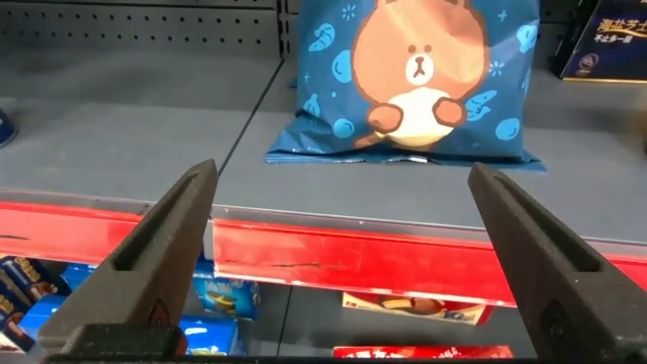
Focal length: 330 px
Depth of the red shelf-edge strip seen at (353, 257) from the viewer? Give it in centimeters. It's roughly 21 centimeters from the lens.
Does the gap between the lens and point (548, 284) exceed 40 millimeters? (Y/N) Y
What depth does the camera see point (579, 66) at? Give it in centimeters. Around 36 centimeters.
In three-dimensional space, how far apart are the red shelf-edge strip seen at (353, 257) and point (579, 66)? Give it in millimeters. About 349 millimeters.
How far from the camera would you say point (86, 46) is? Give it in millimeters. Approximately 459 millimeters.
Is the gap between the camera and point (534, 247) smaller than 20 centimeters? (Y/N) Y
